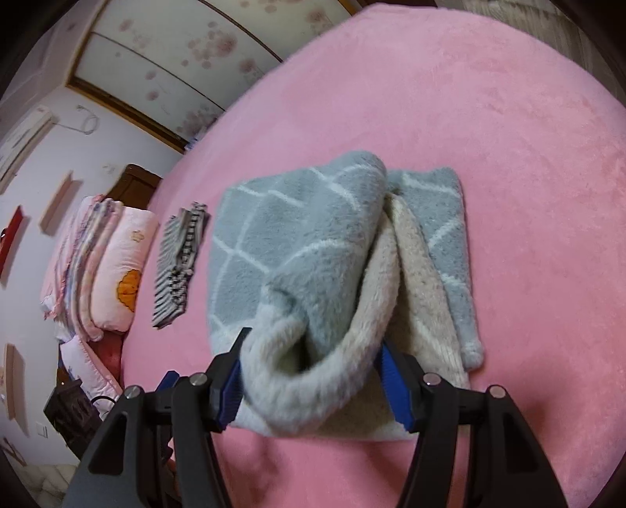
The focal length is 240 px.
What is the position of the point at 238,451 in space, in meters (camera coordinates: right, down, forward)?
(-0.089, 0.210, 0.208)

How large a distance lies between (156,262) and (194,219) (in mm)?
430

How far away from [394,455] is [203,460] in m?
0.144

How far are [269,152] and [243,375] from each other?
445 millimetres

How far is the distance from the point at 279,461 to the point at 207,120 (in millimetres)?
2532

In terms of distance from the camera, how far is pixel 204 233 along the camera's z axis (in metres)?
0.508

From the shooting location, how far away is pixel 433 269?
0.461 ft

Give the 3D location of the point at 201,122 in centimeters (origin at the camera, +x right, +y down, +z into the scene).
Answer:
(-111.4, -144.7, 182.6)

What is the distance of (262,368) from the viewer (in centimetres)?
8.6

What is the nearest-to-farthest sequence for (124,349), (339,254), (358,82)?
(339,254)
(358,82)
(124,349)

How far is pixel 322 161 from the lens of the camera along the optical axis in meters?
0.297

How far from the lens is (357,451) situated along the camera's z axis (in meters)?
0.140

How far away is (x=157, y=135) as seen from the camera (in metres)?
1.776

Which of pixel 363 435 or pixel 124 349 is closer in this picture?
pixel 363 435

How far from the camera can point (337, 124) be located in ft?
1.024

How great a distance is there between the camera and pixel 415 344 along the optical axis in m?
0.123

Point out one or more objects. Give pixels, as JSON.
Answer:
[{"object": "sweater", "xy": [297, 242]}]
